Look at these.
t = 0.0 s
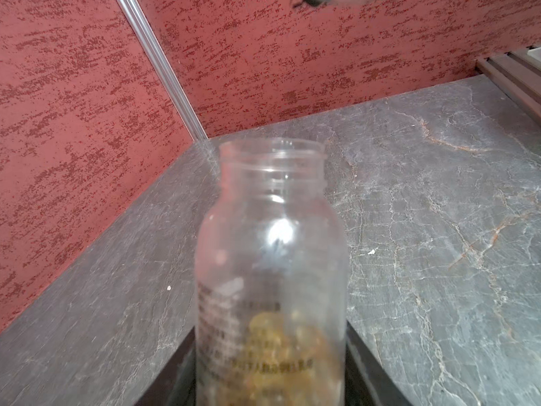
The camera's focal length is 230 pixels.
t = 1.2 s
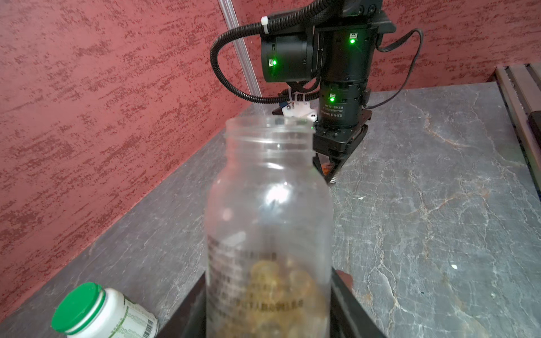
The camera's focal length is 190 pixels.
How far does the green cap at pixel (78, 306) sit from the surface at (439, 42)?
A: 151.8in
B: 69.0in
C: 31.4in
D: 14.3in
C
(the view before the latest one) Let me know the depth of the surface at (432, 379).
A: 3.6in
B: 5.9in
B
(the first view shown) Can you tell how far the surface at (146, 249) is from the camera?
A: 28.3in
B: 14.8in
B
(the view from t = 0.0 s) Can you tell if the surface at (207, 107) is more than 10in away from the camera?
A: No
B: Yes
B
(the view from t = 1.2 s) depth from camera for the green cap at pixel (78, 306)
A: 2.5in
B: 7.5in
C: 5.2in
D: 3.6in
B
